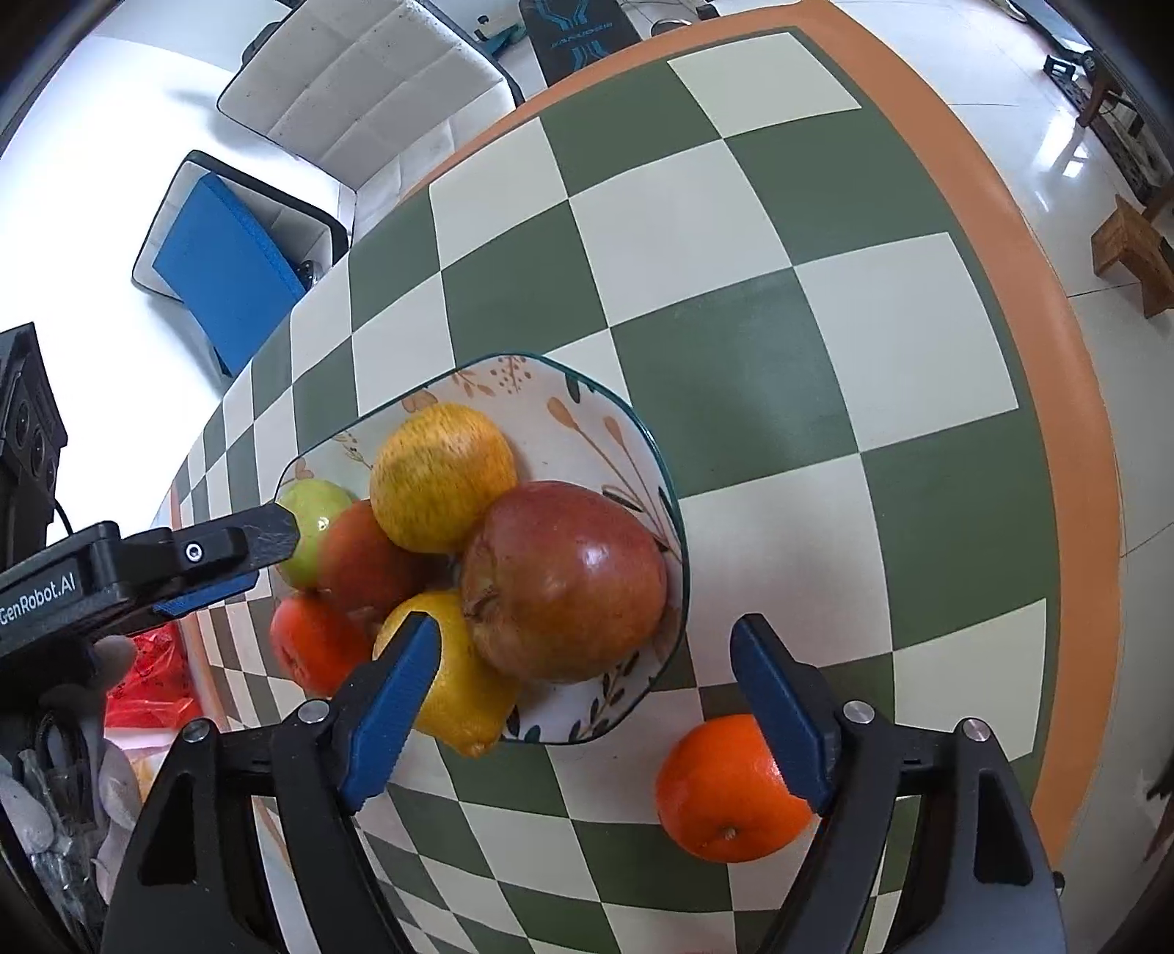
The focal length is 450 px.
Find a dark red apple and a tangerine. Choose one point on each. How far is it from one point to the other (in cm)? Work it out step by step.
Dark red apple: pixel (564, 581), depth ≈ 11.7 cm
Tangerine: pixel (727, 806), depth ≈ 11.4 cm
Gap in the image plane ≈ 9.2 cm
Depth gap = 11.7 − 11.4 = 0.3 cm
Total distance = √(gap in the image plane² + depth gap²) = √(9.2² + 0.3²) = 9.2 cm
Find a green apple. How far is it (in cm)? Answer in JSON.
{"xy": [315, 501], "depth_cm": 19.6}
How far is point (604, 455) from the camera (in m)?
0.161
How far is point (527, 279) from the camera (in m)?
0.190
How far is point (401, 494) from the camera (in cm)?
14.5
